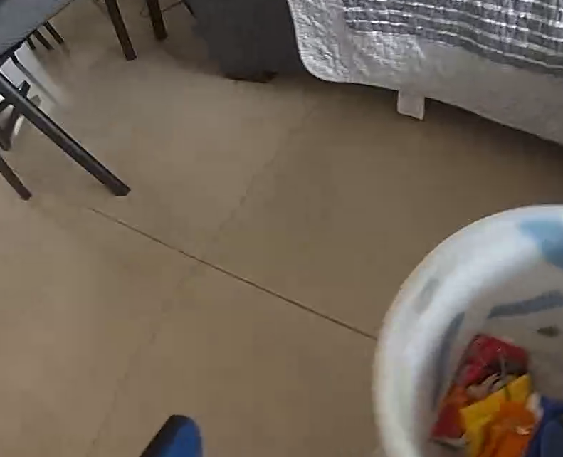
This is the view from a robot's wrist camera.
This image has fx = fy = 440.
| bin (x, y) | (553, 382) |
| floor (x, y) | (176, 282) |
